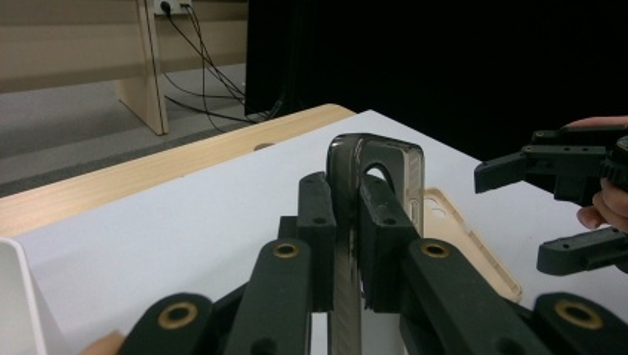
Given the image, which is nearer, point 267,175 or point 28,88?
point 267,175

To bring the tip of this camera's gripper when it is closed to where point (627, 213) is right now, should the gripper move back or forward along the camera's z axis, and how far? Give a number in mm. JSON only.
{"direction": "forward", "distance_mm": 87}

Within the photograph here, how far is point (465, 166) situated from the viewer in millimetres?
501

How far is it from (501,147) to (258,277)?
1120mm

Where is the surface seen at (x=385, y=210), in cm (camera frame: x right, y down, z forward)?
(1.9, 0.9, 8.5)

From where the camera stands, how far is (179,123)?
5.925 feet

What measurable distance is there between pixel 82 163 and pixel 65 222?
135.5cm

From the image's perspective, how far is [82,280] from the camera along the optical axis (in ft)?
0.86

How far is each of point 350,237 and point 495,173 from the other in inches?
7.79

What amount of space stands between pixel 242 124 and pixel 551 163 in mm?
1730

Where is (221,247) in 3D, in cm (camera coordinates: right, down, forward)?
(-9.0, 6.8, 31.2)

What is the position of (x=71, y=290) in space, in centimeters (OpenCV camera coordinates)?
(-19.3, 9.0, 25.4)

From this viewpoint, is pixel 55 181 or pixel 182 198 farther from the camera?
pixel 55 181

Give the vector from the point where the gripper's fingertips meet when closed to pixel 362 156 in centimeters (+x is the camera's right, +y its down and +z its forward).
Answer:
(0.8, -1.5, 0.4)

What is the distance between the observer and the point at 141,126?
67.88 inches

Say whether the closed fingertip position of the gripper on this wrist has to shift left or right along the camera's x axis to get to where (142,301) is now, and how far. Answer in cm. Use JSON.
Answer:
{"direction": "left", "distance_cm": 14.7}

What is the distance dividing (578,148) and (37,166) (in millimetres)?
1773

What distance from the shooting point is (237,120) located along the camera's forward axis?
187.3cm

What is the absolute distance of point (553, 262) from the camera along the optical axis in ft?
0.59

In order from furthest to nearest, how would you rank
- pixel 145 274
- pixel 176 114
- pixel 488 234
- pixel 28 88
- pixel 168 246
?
pixel 176 114
pixel 28 88
pixel 488 234
pixel 168 246
pixel 145 274

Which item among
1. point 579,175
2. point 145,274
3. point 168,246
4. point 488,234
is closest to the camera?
point 579,175

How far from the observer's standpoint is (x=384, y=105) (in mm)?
1243

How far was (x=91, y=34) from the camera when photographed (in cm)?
126.8

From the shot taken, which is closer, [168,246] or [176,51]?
[168,246]

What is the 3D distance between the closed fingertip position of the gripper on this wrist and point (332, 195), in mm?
5

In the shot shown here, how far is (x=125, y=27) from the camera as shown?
1.33m

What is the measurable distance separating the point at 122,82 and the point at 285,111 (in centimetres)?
99.1
